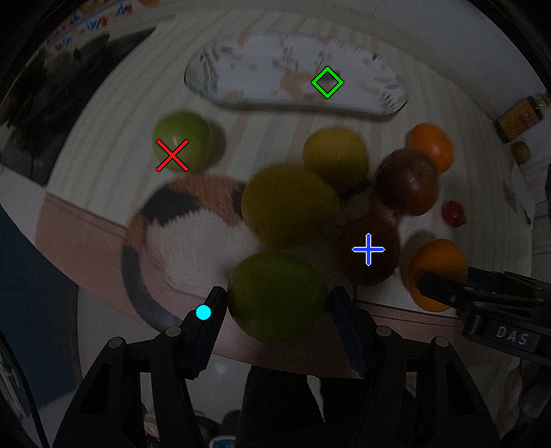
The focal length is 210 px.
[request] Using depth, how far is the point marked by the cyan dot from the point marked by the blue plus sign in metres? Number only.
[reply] 0.119
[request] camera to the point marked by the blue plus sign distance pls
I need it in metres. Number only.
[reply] 0.145
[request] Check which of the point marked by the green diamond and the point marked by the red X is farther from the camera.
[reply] point marked by the green diamond
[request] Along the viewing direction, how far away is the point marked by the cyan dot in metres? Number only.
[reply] 0.085
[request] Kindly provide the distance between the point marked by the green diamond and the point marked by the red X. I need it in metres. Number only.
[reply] 0.203
